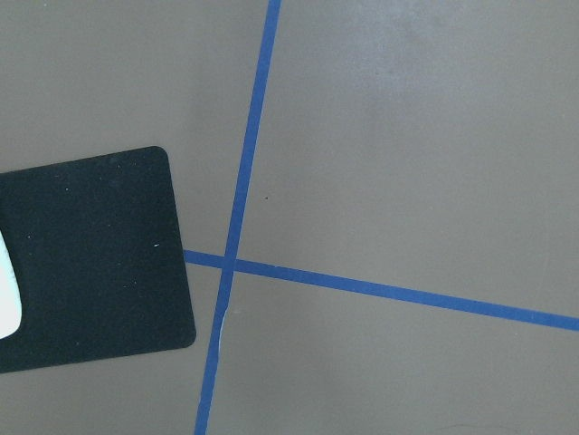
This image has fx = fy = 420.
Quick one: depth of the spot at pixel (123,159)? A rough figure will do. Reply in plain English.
I'd estimate 34 cm.
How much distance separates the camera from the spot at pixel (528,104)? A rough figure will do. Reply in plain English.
The depth is 32 cm.
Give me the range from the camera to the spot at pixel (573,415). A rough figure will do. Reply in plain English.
Estimated at 33 cm.
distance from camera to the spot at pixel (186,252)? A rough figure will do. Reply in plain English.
Its depth is about 34 cm.
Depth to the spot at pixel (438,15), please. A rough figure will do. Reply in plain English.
Looks like 33 cm.
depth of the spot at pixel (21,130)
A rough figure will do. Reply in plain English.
That's 35 cm.
